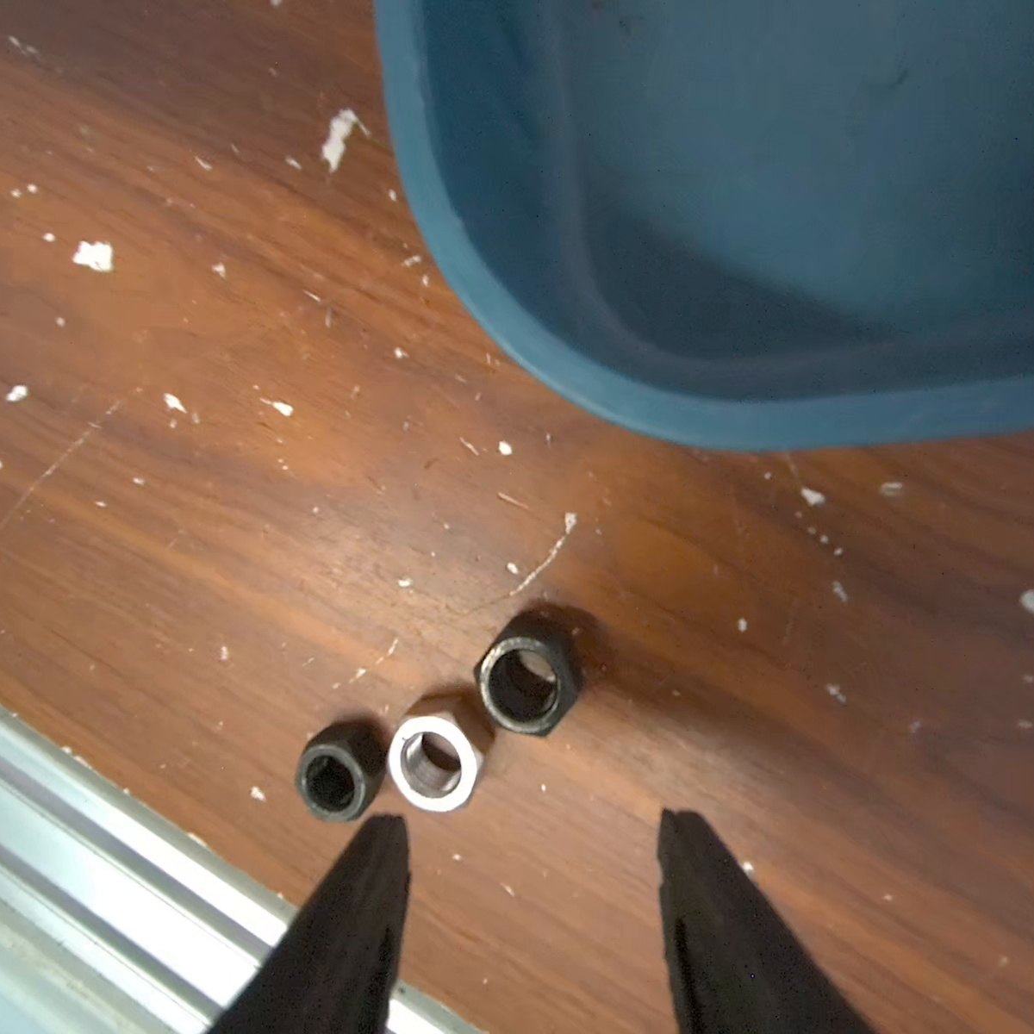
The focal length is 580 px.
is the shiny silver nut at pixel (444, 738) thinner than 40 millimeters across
yep

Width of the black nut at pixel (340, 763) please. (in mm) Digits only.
24

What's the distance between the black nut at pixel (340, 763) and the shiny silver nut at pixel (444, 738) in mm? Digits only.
32

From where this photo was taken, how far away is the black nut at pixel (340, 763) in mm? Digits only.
165

